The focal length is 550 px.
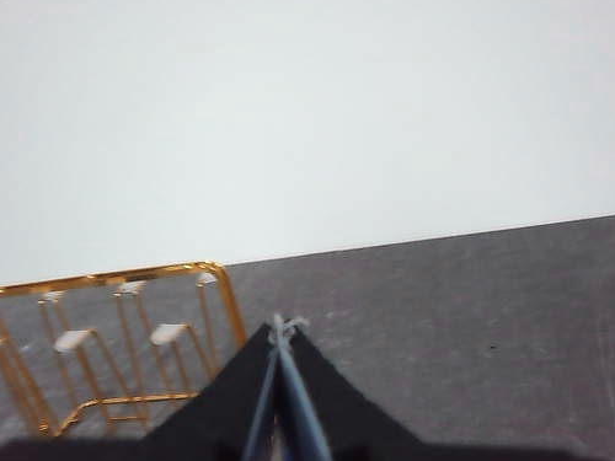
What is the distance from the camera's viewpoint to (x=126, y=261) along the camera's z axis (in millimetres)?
899

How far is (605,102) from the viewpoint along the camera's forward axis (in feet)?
2.374

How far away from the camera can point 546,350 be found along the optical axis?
52.8 cm

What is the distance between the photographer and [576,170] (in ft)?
2.495

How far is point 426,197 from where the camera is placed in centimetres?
80.0

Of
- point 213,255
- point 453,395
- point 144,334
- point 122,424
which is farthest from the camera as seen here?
point 213,255

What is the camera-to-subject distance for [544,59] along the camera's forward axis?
2.346ft

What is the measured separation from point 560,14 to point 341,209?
37.2 centimetres

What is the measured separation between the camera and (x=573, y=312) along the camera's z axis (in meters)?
0.577

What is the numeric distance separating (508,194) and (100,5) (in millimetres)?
618

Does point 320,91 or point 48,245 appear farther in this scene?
point 48,245

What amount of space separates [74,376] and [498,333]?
477 mm

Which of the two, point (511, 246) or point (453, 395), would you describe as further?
point (511, 246)

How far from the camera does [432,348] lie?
56.3 centimetres

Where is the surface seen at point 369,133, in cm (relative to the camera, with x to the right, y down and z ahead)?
(8.6, -13.5, 77.5)

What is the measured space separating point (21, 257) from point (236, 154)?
422mm

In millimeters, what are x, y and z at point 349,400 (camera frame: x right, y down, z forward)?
(7, 28, 93)

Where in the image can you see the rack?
[102,347]
